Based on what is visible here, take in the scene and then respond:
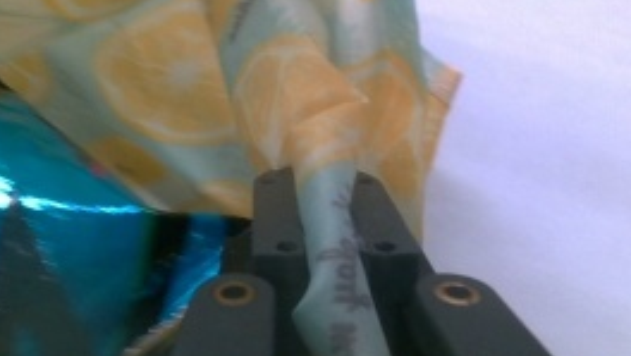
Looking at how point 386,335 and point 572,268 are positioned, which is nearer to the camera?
point 386,335

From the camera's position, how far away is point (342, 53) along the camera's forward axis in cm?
11.2

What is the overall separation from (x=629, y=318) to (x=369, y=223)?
98 millimetres

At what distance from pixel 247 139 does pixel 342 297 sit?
49 millimetres

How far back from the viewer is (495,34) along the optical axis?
201mm

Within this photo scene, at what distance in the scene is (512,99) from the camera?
184 millimetres

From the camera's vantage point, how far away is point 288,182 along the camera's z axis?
9.4cm

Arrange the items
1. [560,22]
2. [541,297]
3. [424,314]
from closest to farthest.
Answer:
[424,314], [541,297], [560,22]

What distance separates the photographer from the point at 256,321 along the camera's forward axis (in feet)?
0.21

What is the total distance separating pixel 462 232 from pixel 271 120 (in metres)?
0.08

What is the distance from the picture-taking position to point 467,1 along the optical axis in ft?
0.70

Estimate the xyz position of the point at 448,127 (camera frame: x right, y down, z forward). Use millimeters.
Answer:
(43, -17, 177)

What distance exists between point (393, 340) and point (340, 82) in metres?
0.05

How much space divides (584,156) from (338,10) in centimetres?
10.3

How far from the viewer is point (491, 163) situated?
170mm

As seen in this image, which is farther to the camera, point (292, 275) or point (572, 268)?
point (572, 268)

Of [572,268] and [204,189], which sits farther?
[572,268]

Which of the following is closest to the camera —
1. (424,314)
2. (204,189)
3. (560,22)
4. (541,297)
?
(424,314)

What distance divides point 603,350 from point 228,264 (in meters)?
0.11

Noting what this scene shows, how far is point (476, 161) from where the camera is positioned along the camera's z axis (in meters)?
0.17

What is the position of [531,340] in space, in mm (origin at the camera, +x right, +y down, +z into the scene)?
(25, 19, 63)

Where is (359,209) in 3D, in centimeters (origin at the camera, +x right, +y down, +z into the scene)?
(0.7, 0.5, 8.9)

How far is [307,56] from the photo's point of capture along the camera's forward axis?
107mm
